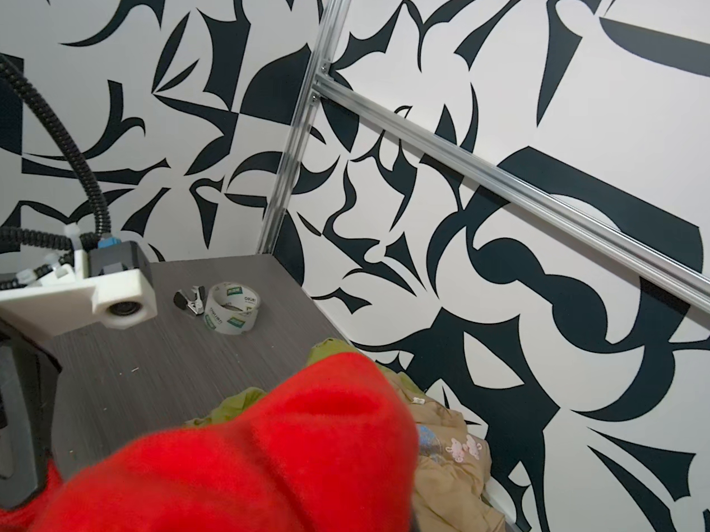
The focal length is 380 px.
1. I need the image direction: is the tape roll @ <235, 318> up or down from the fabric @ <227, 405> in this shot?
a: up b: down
a
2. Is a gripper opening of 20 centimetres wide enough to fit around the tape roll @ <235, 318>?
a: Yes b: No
a
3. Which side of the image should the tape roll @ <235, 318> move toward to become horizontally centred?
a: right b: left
a
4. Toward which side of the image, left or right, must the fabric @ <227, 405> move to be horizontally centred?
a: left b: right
b
